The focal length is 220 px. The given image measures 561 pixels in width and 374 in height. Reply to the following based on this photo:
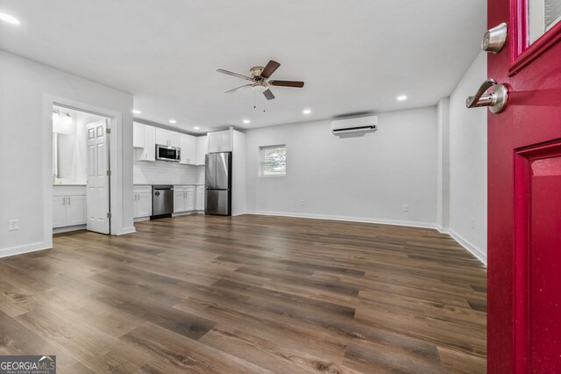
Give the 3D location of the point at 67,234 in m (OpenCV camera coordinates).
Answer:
(-3.67, 0.83, 3.86)

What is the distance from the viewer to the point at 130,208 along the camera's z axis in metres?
4.05

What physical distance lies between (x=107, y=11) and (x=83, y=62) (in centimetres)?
129

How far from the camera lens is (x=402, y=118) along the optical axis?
482 cm

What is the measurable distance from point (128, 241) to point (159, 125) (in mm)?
3978

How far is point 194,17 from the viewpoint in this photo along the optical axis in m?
2.15

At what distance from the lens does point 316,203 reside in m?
5.71

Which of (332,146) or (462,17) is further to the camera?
(332,146)

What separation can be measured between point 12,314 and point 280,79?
143 inches

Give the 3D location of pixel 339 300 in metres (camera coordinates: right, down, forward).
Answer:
(0.45, 0.86, 1.68)

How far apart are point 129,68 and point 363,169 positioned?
4.69 meters

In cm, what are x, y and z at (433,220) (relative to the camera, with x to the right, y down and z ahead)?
(312, 69, 455)

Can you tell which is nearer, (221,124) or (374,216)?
(374,216)

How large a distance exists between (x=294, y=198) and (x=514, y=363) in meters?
5.53

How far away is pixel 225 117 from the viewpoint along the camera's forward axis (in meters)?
5.42

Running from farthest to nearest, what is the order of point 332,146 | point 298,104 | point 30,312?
point 332,146 → point 298,104 → point 30,312

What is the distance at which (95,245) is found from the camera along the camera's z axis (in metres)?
3.19

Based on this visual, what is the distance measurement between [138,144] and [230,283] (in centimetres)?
494

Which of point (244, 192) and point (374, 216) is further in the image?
point (244, 192)

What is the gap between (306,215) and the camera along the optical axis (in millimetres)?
5828

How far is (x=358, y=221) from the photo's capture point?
17.0 feet

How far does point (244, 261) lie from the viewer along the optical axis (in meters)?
2.54

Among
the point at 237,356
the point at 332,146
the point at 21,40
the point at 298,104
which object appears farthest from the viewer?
the point at 332,146
